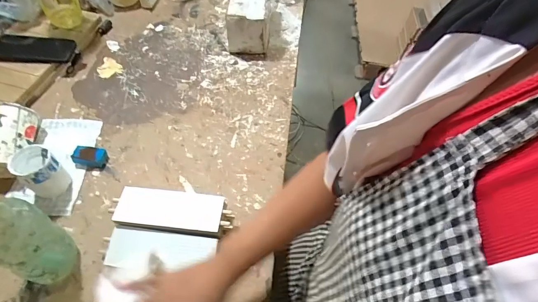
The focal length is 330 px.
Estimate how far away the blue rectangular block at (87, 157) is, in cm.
64.8
